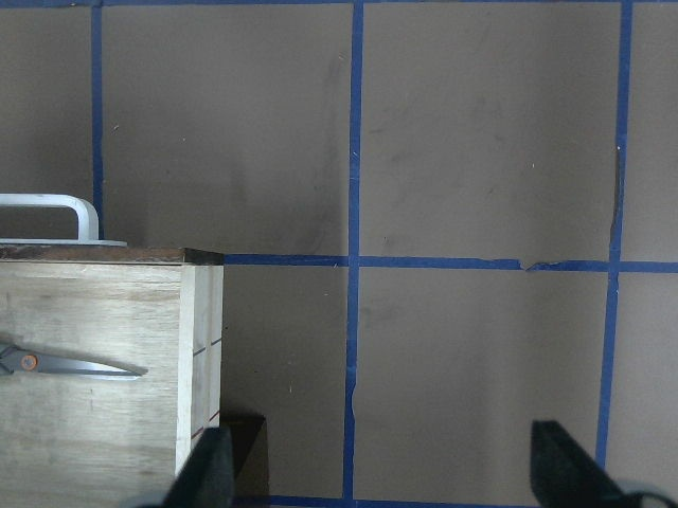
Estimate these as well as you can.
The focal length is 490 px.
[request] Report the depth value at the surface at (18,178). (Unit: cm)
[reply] Approx. 46.5cm
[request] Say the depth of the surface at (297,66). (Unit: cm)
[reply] Approx. 44.3cm
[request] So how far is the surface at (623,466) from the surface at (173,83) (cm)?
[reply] Approx. 55.1cm
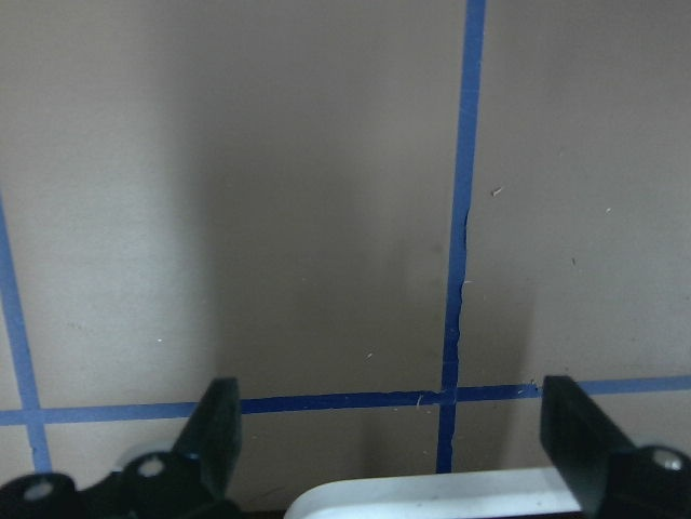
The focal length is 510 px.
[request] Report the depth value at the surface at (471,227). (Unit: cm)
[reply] Approx. 27.5cm
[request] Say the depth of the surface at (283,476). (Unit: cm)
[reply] Approx. 30.7cm
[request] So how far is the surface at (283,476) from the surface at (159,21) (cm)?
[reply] Approx. 25.8cm
